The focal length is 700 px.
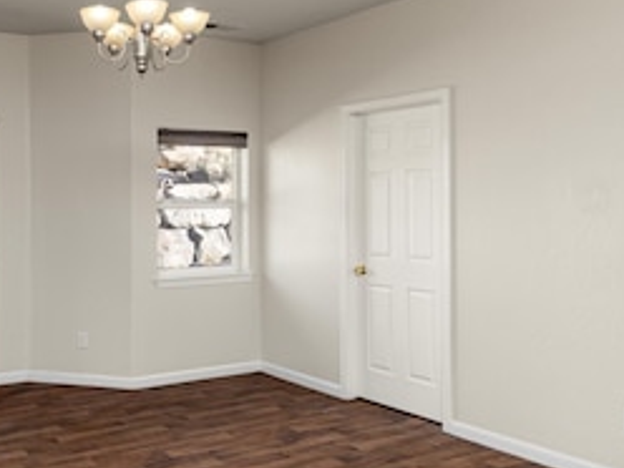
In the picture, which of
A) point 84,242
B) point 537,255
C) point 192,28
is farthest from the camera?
point 84,242

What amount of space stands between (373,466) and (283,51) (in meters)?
3.24

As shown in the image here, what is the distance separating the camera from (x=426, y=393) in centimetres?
492

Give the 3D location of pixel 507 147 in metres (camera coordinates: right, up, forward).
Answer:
(1.02, 0.49, 4.36)

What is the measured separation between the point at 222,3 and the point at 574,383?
299 centimetres

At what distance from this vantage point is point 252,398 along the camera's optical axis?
5124 mm

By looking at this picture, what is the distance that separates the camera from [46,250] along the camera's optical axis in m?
5.11

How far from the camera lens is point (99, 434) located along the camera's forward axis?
4.11m

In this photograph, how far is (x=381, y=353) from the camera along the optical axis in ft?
17.2

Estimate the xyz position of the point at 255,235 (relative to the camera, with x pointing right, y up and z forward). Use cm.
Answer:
(-51, -1, 592)

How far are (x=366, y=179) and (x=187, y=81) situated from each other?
154 cm

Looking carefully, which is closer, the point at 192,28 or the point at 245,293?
the point at 192,28

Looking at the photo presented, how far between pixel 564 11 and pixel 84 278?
347cm

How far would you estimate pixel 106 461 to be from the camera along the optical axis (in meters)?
3.67

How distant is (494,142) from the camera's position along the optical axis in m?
4.41

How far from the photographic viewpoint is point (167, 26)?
9.82ft

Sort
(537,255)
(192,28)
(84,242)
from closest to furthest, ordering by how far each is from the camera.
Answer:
1. (192,28)
2. (537,255)
3. (84,242)

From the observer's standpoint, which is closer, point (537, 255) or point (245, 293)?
point (537, 255)

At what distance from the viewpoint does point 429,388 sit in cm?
490

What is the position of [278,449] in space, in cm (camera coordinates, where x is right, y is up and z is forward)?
(-23, -122, 410)

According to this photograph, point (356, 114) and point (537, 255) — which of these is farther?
point (356, 114)

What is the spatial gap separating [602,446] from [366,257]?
1.90m

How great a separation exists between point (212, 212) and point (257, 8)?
172cm
